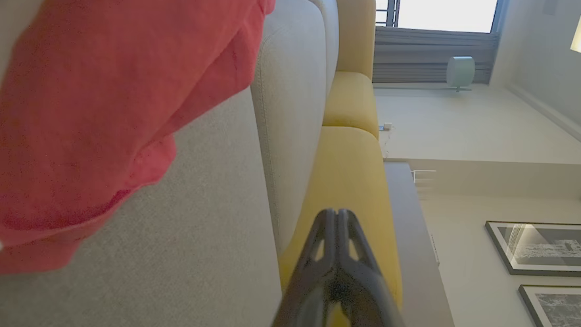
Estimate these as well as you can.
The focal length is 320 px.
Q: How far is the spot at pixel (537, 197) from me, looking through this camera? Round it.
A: about 2.0m
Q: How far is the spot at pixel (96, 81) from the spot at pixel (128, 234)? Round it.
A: about 0.1m
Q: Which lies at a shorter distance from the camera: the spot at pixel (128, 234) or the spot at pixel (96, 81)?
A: the spot at pixel (96, 81)
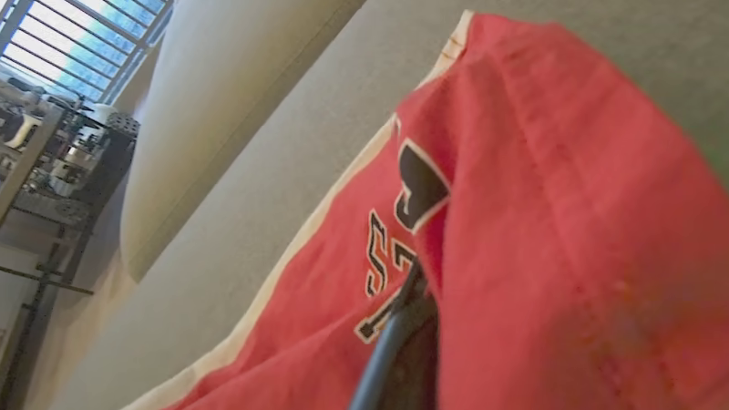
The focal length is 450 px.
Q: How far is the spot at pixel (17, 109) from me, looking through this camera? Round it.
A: about 2.7m
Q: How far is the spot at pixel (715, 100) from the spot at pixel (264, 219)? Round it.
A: about 0.2m
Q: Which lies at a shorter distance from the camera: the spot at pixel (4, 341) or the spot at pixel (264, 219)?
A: the spot at pixel (264, 219)
